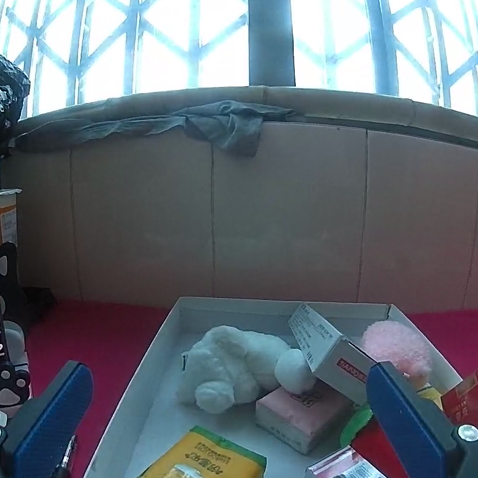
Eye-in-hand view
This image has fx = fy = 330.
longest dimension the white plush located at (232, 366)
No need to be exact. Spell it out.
Nine centimetres.
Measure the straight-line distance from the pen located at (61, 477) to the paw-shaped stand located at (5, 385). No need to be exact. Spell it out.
Nine centimetres.
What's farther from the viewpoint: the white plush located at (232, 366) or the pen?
The white plush.
